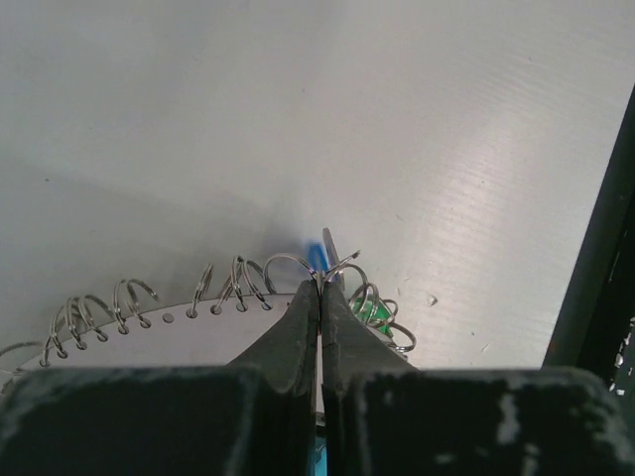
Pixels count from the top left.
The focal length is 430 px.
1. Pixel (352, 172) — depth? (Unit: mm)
209 mm, roughly.
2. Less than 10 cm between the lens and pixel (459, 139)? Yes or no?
no
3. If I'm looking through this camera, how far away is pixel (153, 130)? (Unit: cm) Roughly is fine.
About 20 cm.
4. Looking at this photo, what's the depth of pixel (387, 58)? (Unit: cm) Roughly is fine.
Close to 21 cm.
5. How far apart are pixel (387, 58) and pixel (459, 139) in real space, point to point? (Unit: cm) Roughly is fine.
Best guess: 5 cm.
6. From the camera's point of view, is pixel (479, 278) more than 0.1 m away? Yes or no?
yes
